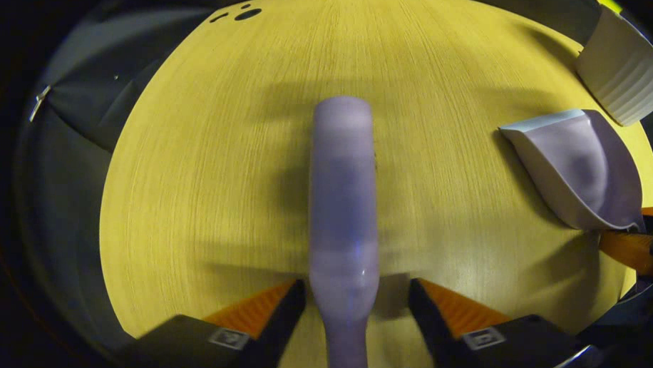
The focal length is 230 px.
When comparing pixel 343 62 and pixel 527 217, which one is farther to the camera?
pixel 343 62

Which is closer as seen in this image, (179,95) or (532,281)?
(532,281)

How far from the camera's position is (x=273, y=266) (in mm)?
149

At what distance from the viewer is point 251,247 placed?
155mm

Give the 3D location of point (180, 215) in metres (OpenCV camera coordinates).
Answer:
(-0.131, 0.031, 0.171)

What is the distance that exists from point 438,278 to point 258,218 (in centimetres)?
13.7

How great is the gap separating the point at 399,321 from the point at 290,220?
0.373 feet

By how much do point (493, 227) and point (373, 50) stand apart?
226 mm

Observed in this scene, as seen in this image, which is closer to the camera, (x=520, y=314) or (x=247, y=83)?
(x=520, y=314)

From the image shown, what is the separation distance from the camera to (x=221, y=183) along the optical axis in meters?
0.171

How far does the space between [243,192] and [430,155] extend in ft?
0.474

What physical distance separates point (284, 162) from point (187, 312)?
0.179m

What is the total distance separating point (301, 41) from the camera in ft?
0.738

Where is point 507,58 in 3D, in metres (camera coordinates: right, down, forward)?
(0.231, -0.191, 0.182)

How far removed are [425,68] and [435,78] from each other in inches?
0.72

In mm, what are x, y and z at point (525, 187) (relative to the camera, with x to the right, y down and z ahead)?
(165, 3, 138)

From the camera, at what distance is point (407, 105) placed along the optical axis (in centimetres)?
17.4

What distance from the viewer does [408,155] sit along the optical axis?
158 millimetres

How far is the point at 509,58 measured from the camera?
0.181 metres

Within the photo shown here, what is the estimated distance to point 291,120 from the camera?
182 mm

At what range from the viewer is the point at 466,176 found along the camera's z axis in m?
0.146
